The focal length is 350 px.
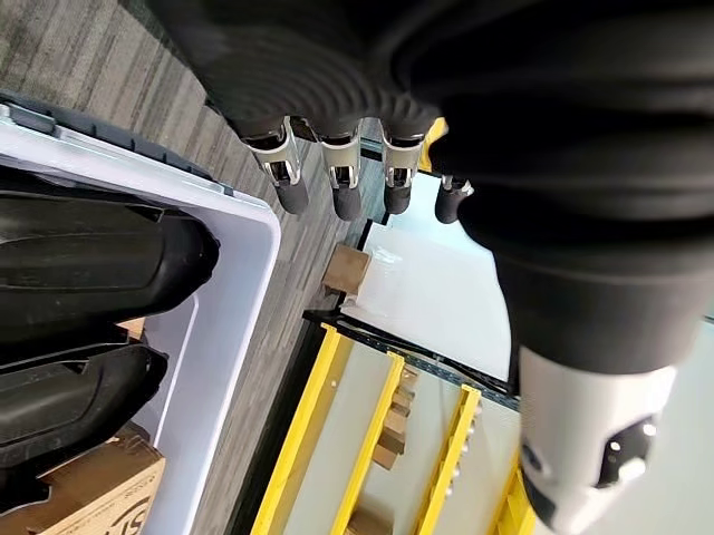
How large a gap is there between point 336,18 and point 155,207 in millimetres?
326

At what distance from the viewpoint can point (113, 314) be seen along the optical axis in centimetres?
33.4

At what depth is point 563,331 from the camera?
0.201ft

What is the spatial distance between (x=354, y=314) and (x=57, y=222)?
1.326 m

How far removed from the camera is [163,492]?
423 millimetres

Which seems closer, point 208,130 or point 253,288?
point 253,288

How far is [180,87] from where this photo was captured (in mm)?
651

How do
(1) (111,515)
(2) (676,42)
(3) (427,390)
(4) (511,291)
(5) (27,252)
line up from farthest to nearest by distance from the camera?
(3) (427,390) → (1) (111,515) → (5) (27,252) → (4) (511,291) → (2) (676,42)

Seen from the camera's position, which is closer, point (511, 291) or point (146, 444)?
point (511, 291)

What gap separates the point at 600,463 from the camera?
6.3cm

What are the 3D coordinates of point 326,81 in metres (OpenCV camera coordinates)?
(-0.008, -0.045, 0.076)

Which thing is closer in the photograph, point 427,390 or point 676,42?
point 676,42

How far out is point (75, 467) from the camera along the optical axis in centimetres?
35.6

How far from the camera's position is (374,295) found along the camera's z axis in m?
1.662

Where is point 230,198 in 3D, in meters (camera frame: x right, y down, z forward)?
(-0.131, -0.087, 0.342)

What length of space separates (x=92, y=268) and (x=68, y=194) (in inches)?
2.93

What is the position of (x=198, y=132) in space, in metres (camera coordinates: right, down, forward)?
(-0.341, -0.319, 0.717)

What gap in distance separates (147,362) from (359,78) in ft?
1.344

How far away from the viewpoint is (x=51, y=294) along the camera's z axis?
281mm

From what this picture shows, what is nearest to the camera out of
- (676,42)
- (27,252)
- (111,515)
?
(676,42)

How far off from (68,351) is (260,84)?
32.1 cm

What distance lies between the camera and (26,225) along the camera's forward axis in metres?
0.250

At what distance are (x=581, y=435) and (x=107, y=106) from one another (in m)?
0.720
